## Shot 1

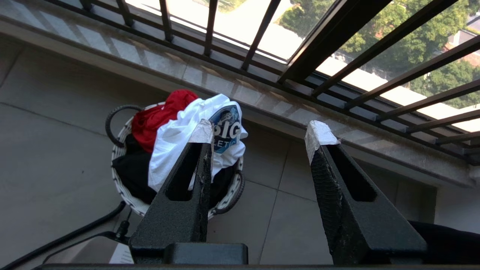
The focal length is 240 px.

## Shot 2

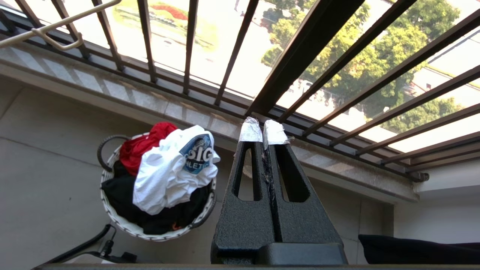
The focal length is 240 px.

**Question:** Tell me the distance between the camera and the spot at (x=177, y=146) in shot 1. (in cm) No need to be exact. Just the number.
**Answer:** 60

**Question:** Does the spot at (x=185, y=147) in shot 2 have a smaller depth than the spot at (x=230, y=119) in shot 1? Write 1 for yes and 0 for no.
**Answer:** 0

